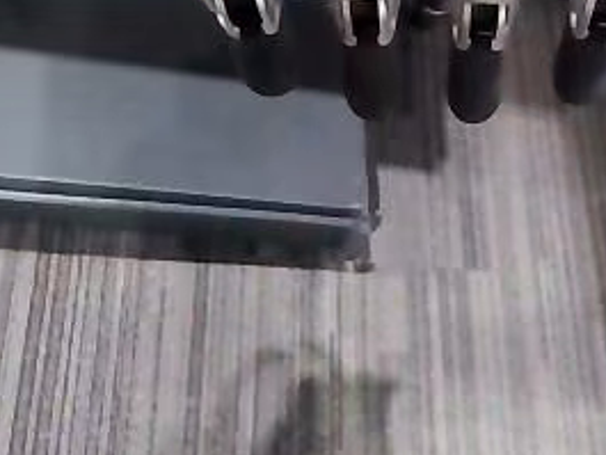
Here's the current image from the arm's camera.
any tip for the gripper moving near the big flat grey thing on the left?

go slow, don't bump its corner

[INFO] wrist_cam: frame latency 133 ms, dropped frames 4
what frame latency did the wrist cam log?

133 ms

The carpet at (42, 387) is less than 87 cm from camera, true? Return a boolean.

True

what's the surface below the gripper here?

It looks like a carpeted floor, with a flat grey object over part of it.

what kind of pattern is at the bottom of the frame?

It has thin streaky stripes in light and dark grey-brown tones.

